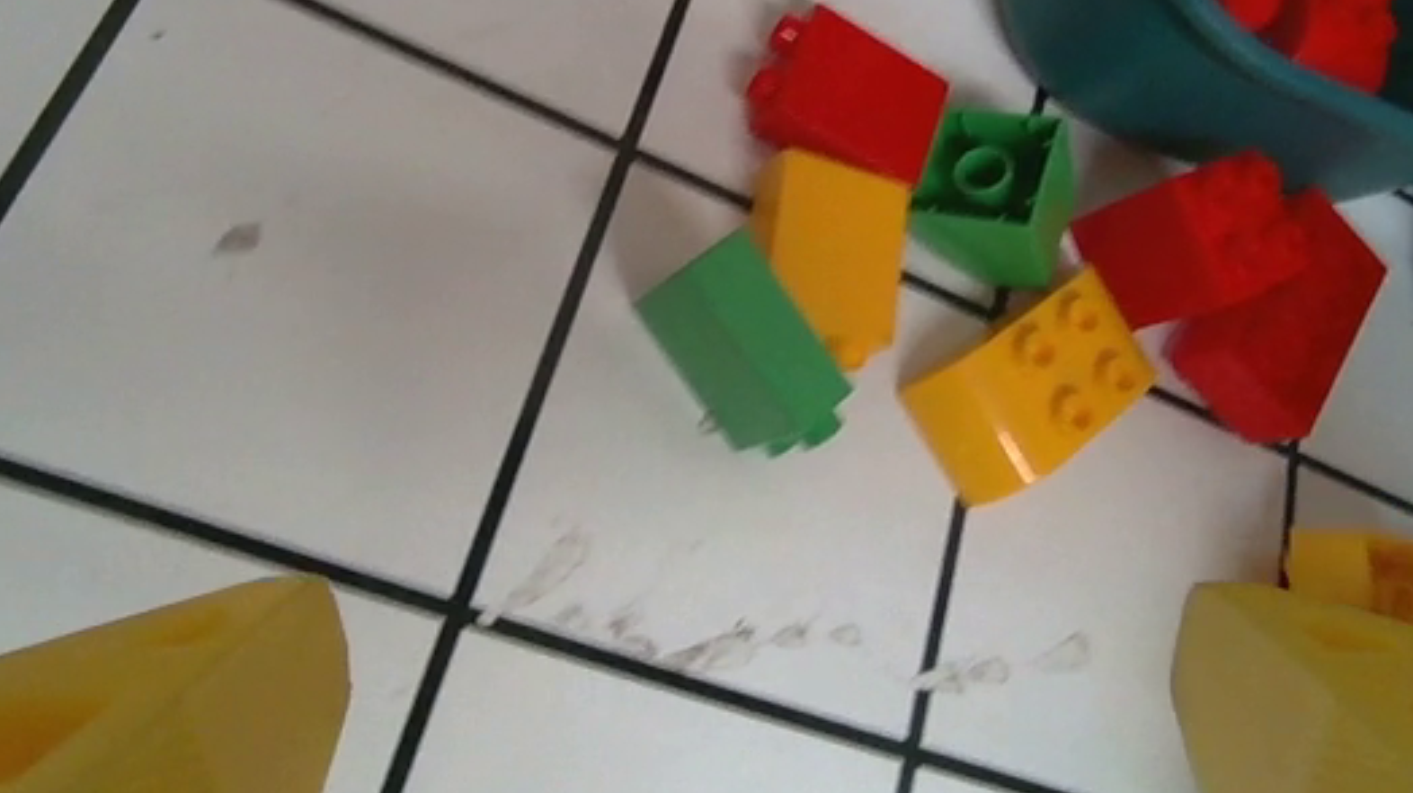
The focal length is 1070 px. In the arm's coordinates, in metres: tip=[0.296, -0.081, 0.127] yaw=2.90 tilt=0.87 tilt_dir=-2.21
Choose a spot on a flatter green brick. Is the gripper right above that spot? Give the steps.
Flatter green brick: at (724, 316)
Where the gripper would land: (485, 615)
Error right in the picture ~ 0.033 m
Error up in the picture ~ 0.053 m
Picture right, in the arm's axes = (cos(yaw), sin(yaw)) = (cos(2.90), sin(2.90)) = (-0.971, 0.239)
Picture up, in the arm's axes = (-sin(yaw), cos(yaw)) = (-0.239, -0.971)
Move = error right * picture right + error up * picture up = 0.033 * (-0.971, 0.239) + 0.053 * (-0.239, -0.971) = (-0.045, -0.044) m
Goal = tip + move = (0.296, -0.081) + (-0.045, -0.044) = (0.251, -0.125) m
Length of the move = sqrt((-0.045)**2 + (-0.044)**2) = 0.063 m
Lined up (within 0.02 m)? 0.063 >= 0.02, so no
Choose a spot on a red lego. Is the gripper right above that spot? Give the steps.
Red lego: at (837, 90)
Where the gripper would land: (485, 615)
Error right in the picture ~ 0.066 m
Error up in the picture ~ 0.113 m
Picture right, in the arm's axes = (cos(yaw), sin(yaw)) = (cos(2.90), sin(2.90)) = (-0.971, 0.239)
Picture up, in the arm's axes = (-sin(yaw), cos(yaw)) = (-0.239, -0.971)
Move = error right * picture right + error up * picture up = 0.066 * (-0.971, 0.239) + 0.113 * (-0.239, -0.971) = (-0.091, -0.094) m
Goal = tip + move = (0.296, -0.081) + (-0.091, -0.094) = (0.205, -0.175) m
Length of the move = sqrt((-0.091)**2 + (-0.094)**2) = 0.131 m
Lined up (within 0.02 m)? 0.131 >= 0.02, so no
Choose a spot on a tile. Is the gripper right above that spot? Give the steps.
Tile: at (238, 292)
Where the gripper would land: (485, 615)
Error right in the picture ~ -0.050 m
Error up in the picture ~ 0.056 m
Picture right, in the arm's axes = (cos(yaw), sin(yaw)) = (cos(2.90), sin(2.90)) = (-0.971, 0.239)
Picture up, in the arm's axes = (-sin(yaw), cos(yaw)) = (-0.239, -0.971)
Move = error right * picture right + error up * picture up = -0.050 * (-0.971, 0.239) + 0.056 * (-0.239, -0.971) = (0.035, -0.066) m
Goal = tip + move = (0.296, -0.081) + (0.035, -0.066) = (0.331, -0.147) m
Length of the move = sqrt(0.035**2 + (-0.066)**2) = 0.075 m
Lined up (within 0.02 m)? 0.075 >= 0.02, so no
